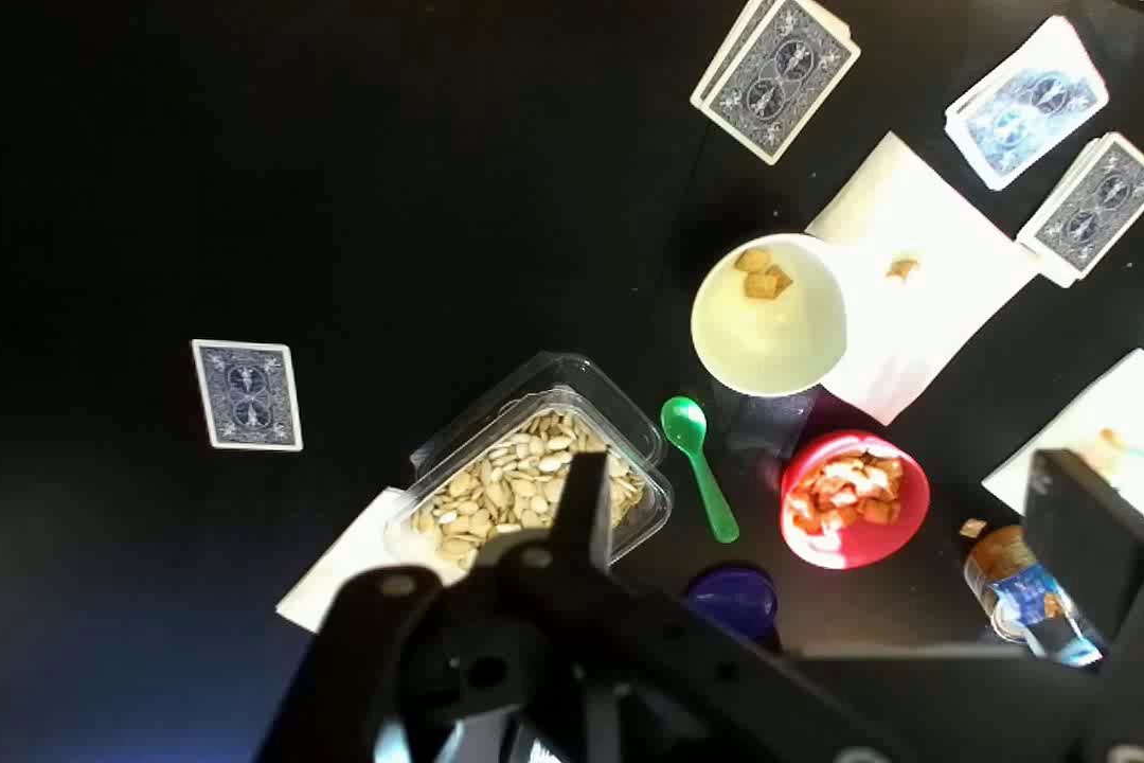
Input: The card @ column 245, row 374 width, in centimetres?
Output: 6.8 cm
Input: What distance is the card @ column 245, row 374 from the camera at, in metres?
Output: 0.562 m
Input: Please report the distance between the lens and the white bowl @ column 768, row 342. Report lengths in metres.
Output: 0.563 m
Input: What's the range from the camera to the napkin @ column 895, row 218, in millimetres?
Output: 545 mm
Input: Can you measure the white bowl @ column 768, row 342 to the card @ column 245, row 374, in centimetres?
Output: 37.9 cm
